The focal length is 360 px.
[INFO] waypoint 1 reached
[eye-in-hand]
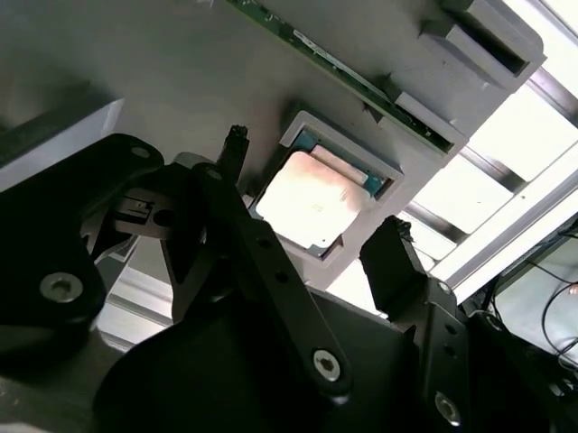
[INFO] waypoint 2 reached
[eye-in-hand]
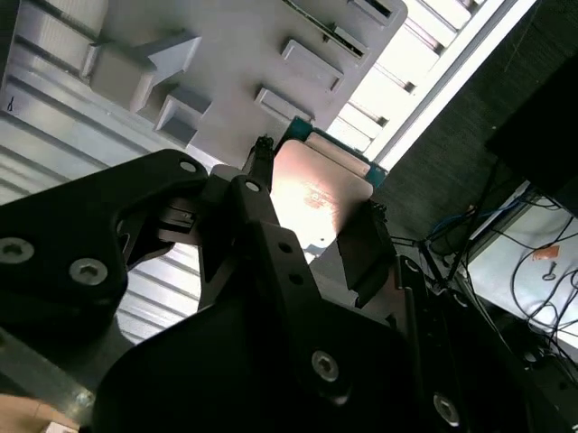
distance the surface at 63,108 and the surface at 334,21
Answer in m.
About 0.273 m apart.
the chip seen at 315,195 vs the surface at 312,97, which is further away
The surface at 312,97 is farther.
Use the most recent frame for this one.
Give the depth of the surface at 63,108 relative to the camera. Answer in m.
About 0.352 m from the camera.
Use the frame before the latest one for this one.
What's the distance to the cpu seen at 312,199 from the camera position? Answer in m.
0.166 m.
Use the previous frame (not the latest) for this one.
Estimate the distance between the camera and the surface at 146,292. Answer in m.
Roughly 0.231 m from the viewpoint.
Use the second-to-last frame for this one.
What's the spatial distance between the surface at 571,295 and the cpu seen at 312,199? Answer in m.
Close to 1.407 m.
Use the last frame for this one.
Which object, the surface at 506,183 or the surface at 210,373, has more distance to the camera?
The surface at 506,183 is further.
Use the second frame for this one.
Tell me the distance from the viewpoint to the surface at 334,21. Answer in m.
Maybe 0.302 m.
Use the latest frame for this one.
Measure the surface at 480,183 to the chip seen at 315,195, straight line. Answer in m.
Roughly 1.377 m.
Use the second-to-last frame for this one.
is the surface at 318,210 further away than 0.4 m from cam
no
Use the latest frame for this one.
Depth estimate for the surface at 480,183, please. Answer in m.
Approximately 1.323 m.
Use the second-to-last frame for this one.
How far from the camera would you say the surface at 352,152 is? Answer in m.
I'd say 0.156 m.
